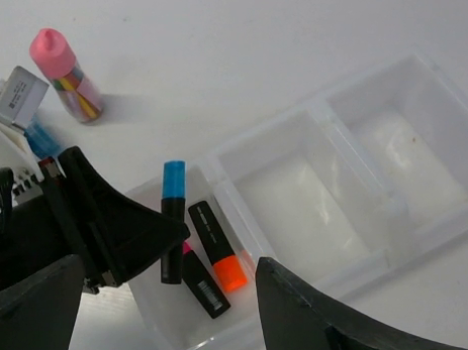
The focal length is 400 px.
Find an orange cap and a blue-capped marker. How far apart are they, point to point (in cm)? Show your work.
Orange cap: pixel (230, 275), depth: about 41.1 cm
Blue-capped marker: pixel (172, 203), depth: about 31.5 cm
Gap in the image plane: about 9.3 cm
Depth gap = 41.1 - 31.5 = 9.6 cm
Total distance = sqrt(gap in the image plane^2 + depth gap^2) = sqrt(9.3^2 + 9.6^2) = 13.4 cm
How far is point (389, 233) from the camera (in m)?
0.355
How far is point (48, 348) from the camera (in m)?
0.115
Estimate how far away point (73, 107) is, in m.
0.490
